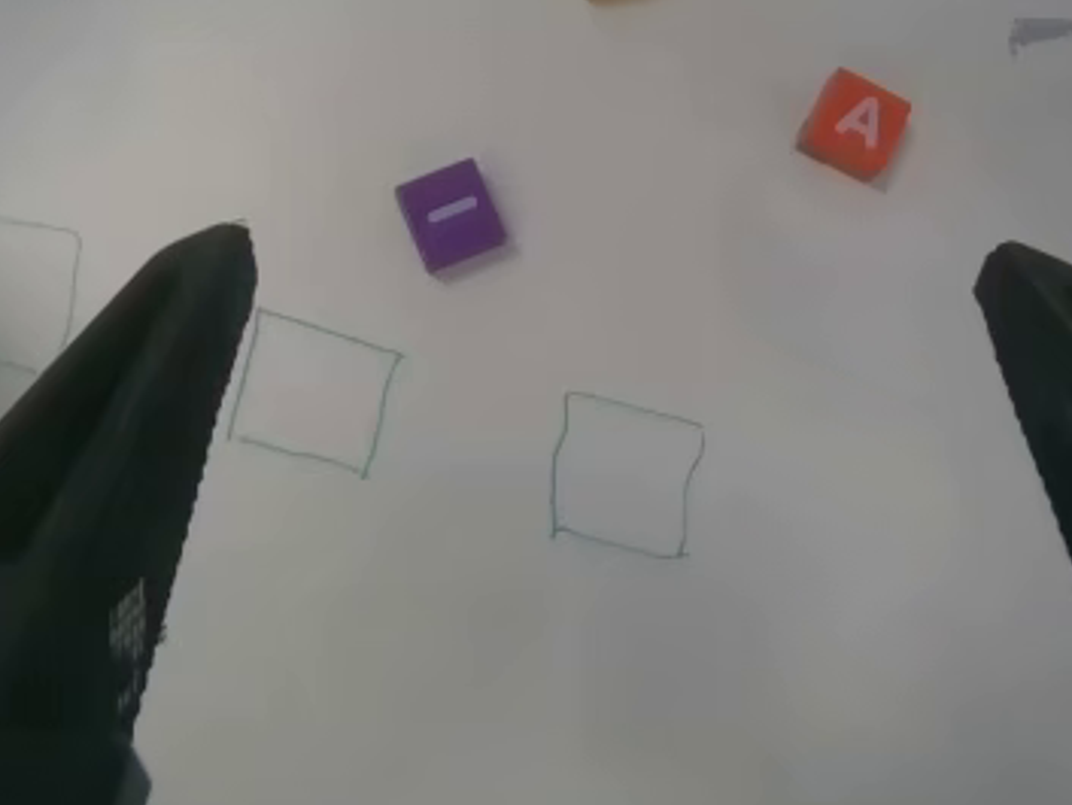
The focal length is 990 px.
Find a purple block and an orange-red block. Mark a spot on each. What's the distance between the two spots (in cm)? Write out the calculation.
Purple block: pixel (447, 208), depth ~ 33.7 cm
Orange-red block: pixel (860, 116), depth ~ 35.2 cm
Difference in the image plane ~ 15.0 cm
Depth difference = 35.2 - 33.7 = 1.5 cm
Distance = sqrt(difference in the image plane**2 + depth difference**2) = sqrt(15.0**2 + 1.5**2) = 15.1 cm
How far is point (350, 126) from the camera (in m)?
0.355
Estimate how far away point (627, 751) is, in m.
0.328
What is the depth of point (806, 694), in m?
0.335
